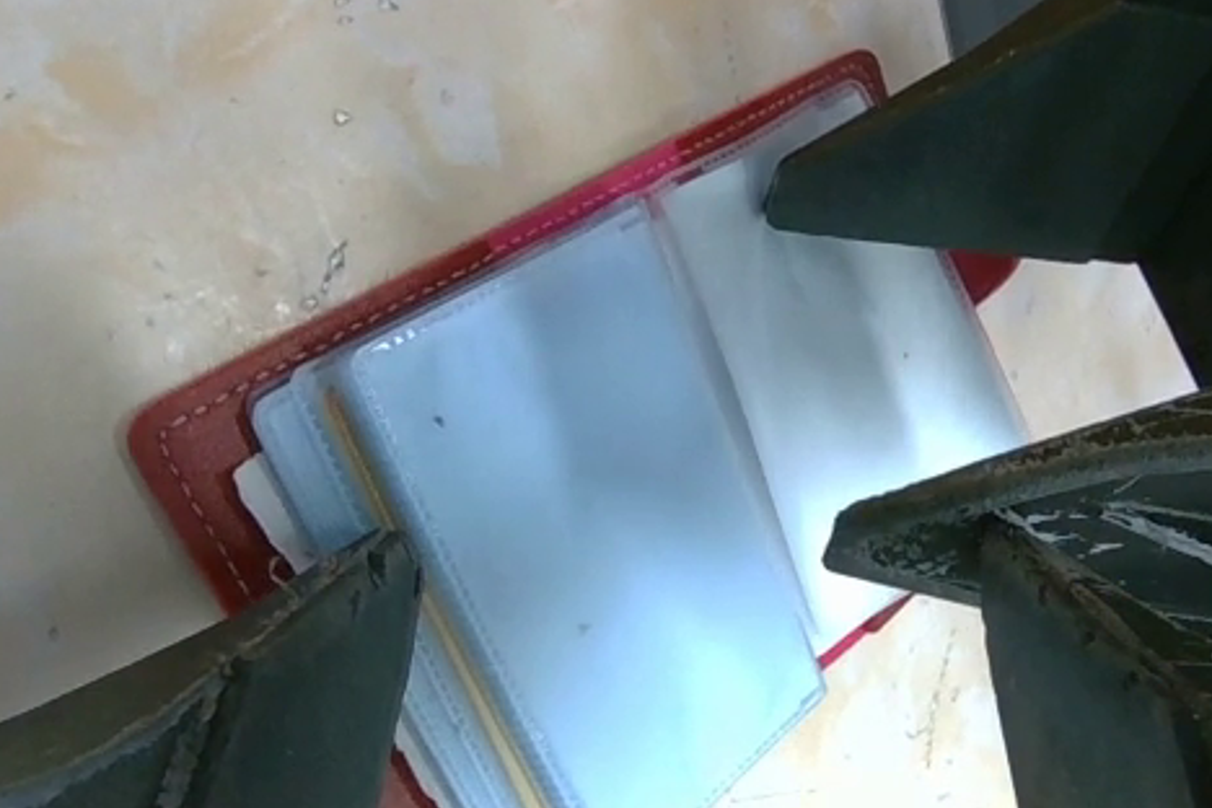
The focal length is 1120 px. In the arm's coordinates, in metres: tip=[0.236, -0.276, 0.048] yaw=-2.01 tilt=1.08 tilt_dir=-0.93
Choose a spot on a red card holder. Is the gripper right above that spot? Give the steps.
Red card holder: at (192, 441)
Where the gripper would land: (575, 544)
Offset right in the picture ≈ -0.054 m
Offset up in the picture ≈ 0.016 m
Picture right, in the arm's axes = (cos(yaw), sin(yaw)) = (cos(-2.01), sin(-2.01)) = (-0.425, -0.905)
Picture up, in the arm's axes = (-sin(yaw), cos(yaw)) = (0.905, -0.425)
Move = offset right × picture right + offset up × picture up = -0.054 × (-0.425, -0.905) + 0.016 × (0.905, -0.425) = (0.037, 0.042) m
Target = tip + move = (0.236, -0.276) + (0.037, 0.042) = (0.273, -0.234) m
Length of the move = √(0.037² + 0.042²) = 0.056 m
Lined up (within 0.02 m)? 0.056 ≥ 0.02, so no
